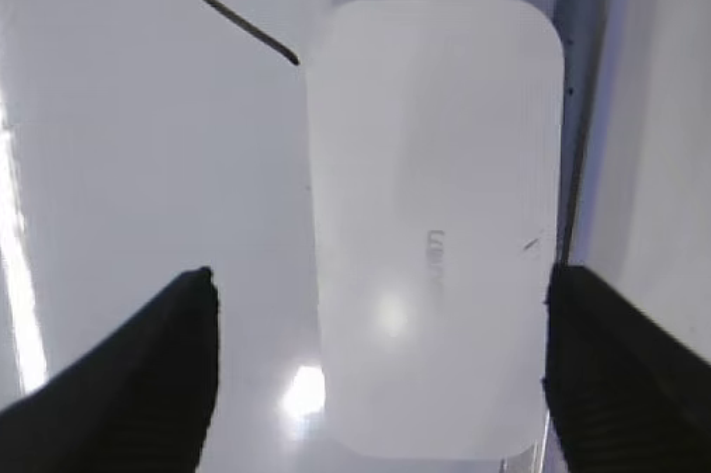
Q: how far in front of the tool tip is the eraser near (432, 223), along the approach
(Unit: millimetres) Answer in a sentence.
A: For the fingertips to be even with the eraser near (432, 223), the arm must advance 56 millimetres.
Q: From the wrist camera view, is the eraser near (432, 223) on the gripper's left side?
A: no
